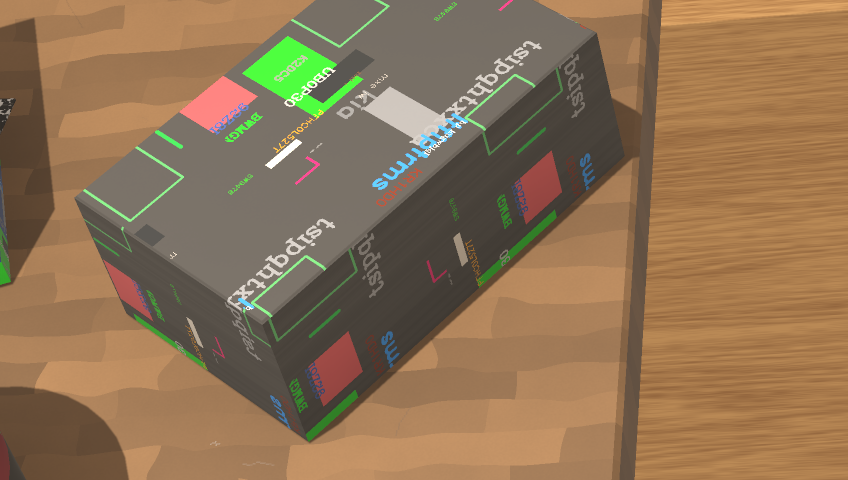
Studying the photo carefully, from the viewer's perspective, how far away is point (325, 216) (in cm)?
83.1

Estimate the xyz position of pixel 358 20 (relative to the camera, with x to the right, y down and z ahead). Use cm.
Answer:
(-2.2, -7.4, 89.0)

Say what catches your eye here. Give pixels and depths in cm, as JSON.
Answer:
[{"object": "box", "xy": [352, 190], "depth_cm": 83.6}]

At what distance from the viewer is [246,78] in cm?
88.3

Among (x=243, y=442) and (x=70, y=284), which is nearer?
(x=243, y=442)

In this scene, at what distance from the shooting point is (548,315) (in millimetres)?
864

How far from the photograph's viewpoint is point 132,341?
2.939ft

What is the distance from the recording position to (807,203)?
6.106ft

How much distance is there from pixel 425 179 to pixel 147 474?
5.24 inches

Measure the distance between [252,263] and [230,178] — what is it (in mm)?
40

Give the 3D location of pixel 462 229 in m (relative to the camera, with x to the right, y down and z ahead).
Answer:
(0.013, -0.003, 0.857)

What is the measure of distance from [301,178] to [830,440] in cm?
93.6

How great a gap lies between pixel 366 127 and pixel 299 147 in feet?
0.075

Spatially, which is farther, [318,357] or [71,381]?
[71,381]

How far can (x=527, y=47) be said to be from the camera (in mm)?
863

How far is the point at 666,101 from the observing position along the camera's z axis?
6.431ft

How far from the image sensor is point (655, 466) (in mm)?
1733
